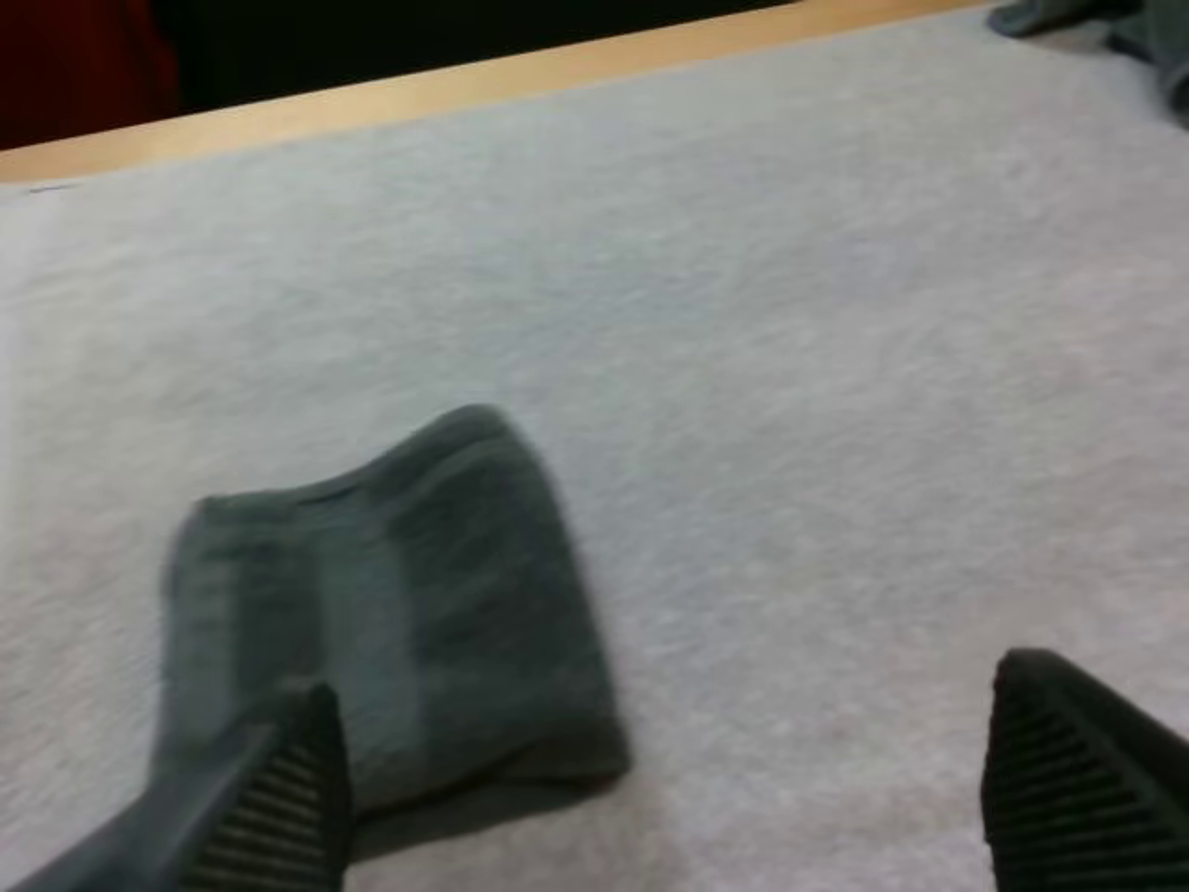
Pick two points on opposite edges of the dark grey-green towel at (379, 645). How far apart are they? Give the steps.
Actual size ≈ 13.2 cm
Edge pixels: (162, 710), (582, 586)
Apparent size = √((582 - 162)² + (710 - 586)²) = 438 px
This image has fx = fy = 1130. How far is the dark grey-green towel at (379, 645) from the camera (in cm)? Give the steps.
Depth = focal length × actual size / apparent size = 1130 × 13.2 / 438 = 34.1 cm
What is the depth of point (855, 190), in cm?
56.1
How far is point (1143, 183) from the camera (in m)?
0.549
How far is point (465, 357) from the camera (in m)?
0.488
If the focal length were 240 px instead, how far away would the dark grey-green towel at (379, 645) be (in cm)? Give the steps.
Depth = focal length × actual size / apparent size = 240 × 13.2 / 438 = 7.2 cm
